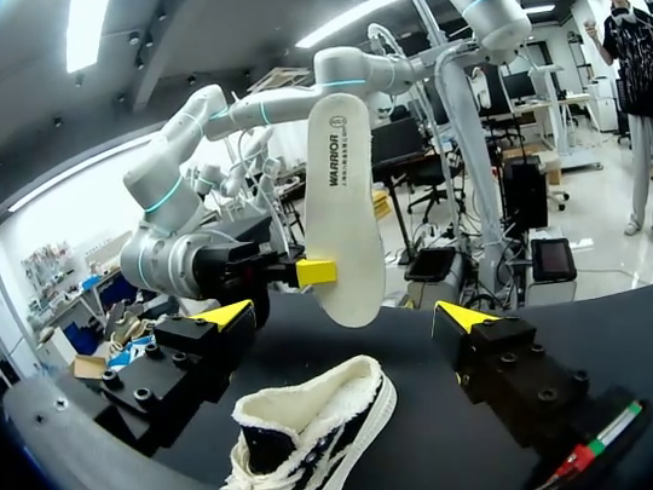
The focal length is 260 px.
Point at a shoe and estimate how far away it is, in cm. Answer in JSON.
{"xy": [328, 424], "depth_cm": 14.2}
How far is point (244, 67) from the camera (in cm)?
440.1
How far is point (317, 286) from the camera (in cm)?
27.0
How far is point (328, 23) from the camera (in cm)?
259.2
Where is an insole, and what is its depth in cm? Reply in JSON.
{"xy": [341, 224], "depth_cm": 25.7}
